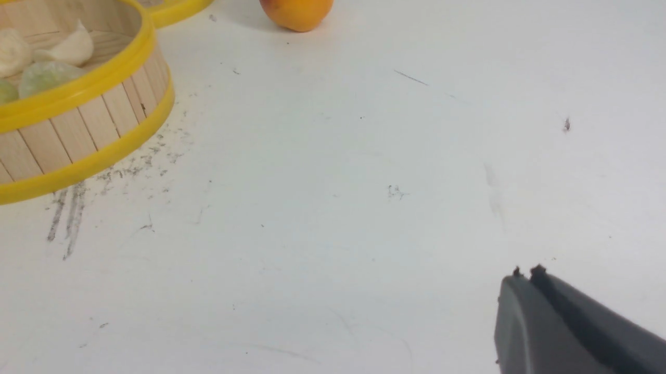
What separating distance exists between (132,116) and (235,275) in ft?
0.53

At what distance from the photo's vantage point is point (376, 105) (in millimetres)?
393

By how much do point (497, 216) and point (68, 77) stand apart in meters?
0.33

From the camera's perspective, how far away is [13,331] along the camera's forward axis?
0.826 ft

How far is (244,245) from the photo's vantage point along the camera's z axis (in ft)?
0.94

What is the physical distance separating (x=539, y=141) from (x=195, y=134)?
263 millimetres

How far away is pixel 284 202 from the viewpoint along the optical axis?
314mm

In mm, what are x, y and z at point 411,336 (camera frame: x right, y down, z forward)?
(35, 72, 240)

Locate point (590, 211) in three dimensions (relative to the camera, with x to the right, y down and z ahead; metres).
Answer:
(0.155, 0.010, 0.297)

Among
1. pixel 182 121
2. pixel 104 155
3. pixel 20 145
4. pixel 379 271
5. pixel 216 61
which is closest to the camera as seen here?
pixel 379 271

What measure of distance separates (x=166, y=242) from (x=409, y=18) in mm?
357

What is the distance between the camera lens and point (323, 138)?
36.2 cm

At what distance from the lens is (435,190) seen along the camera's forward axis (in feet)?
1.04

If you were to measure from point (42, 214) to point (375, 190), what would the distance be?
22.2cm

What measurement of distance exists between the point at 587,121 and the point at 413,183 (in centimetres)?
15.3

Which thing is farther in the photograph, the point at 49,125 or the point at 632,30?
the point at 632,30

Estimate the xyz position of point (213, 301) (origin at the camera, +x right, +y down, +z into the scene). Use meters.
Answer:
(-0.071, 0.058, 0.261)

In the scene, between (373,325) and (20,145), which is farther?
(20,145)

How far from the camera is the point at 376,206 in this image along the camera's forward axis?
307 millimetres

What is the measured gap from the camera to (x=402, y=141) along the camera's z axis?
14.01 inches

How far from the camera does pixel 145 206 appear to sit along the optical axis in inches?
12.49

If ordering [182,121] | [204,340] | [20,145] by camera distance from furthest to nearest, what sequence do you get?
[182,121] → [20,145] → [204,340]
